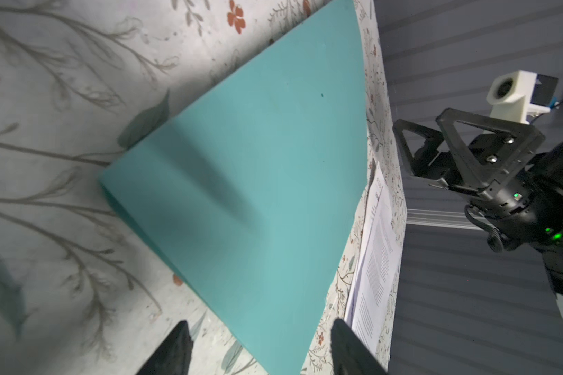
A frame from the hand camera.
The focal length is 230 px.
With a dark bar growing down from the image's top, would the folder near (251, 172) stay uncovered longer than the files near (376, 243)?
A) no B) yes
A) no
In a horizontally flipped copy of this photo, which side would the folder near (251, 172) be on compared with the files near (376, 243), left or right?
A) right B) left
A) right
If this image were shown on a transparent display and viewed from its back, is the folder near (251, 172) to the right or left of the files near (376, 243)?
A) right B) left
A) right
